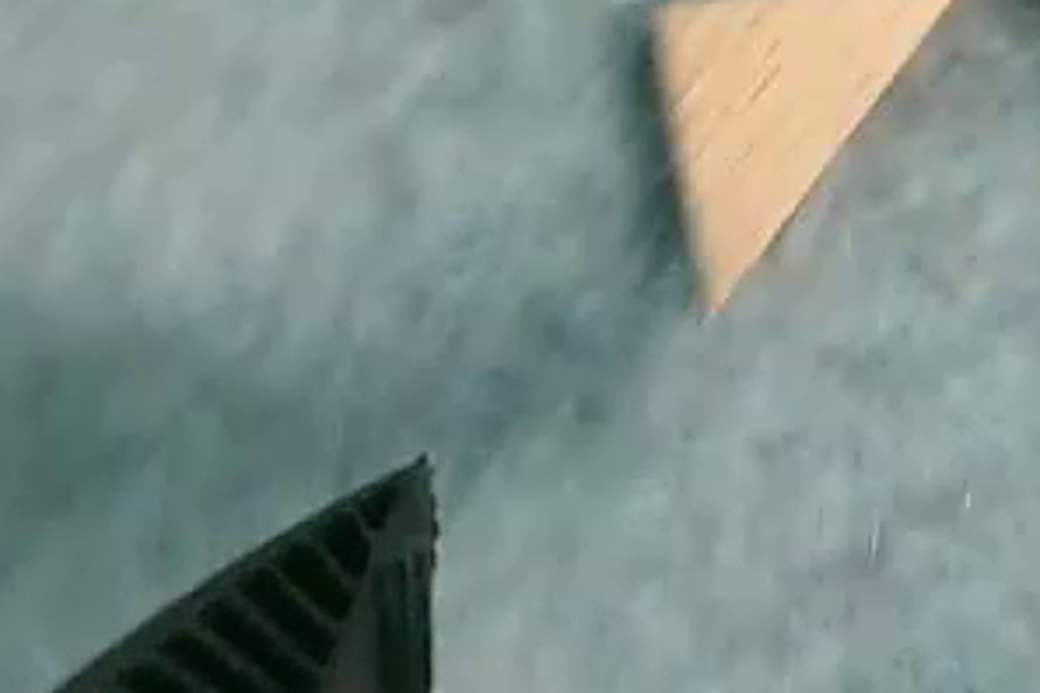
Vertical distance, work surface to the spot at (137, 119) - 0.0 centimeters
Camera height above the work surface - 17.3 centimeters
